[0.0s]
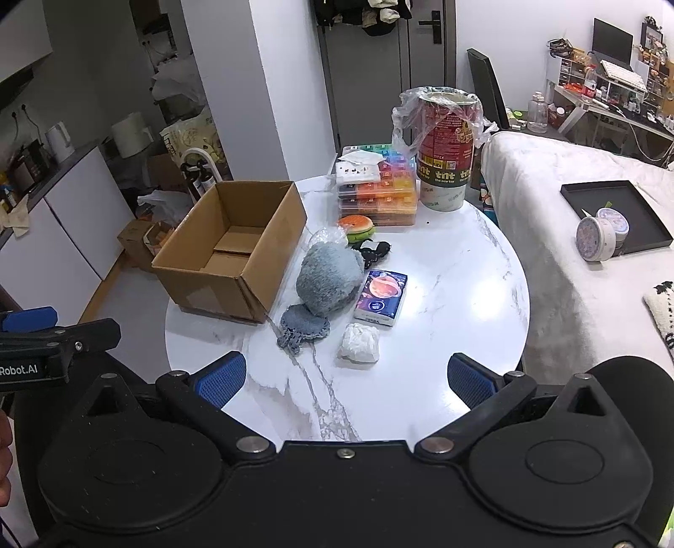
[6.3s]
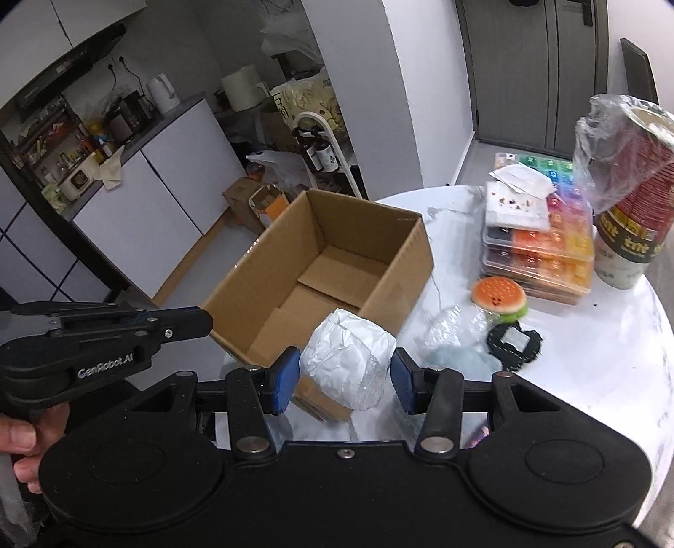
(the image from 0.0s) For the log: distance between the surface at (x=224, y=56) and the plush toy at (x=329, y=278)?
960 millimetres

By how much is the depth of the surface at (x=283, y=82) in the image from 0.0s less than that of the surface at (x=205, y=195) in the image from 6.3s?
598 millimetres

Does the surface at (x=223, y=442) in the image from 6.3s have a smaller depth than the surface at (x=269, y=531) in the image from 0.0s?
No

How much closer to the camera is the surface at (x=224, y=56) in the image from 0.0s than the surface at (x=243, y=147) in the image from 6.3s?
1007 millimetres

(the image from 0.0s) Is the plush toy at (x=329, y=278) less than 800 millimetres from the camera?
Yes

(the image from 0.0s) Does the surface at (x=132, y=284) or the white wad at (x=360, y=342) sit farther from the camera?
The surface at (x=132, y=284)

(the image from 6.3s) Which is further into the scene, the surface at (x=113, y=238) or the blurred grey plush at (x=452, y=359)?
The surface at (x=113, y=238)

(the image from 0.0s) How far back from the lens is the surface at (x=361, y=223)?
484 millimetres

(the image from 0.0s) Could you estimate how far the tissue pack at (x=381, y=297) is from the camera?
399 millimetres

